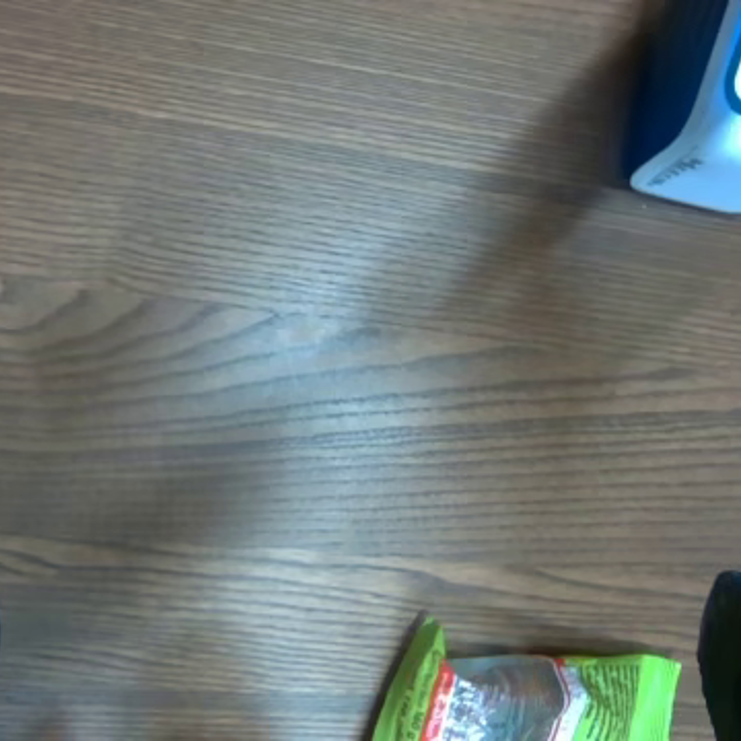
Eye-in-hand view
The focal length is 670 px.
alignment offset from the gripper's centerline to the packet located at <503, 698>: Right by 3.5 in, down by 9.7 in.
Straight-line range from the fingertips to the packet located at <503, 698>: 12.4 in.
